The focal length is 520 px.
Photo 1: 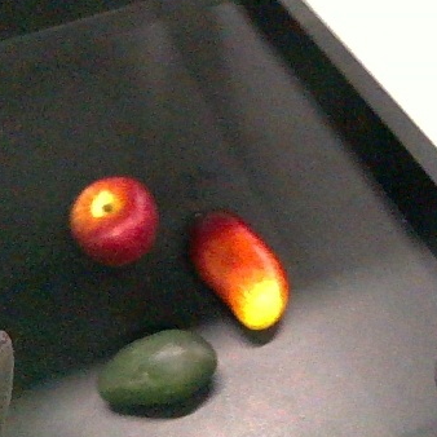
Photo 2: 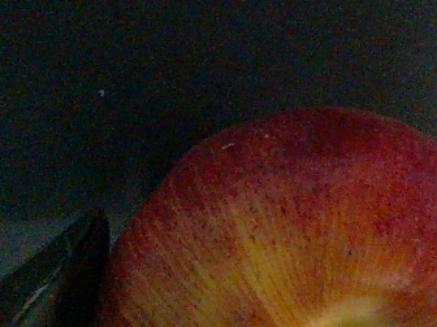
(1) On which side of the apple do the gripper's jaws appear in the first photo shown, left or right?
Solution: right
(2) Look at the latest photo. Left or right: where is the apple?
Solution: right
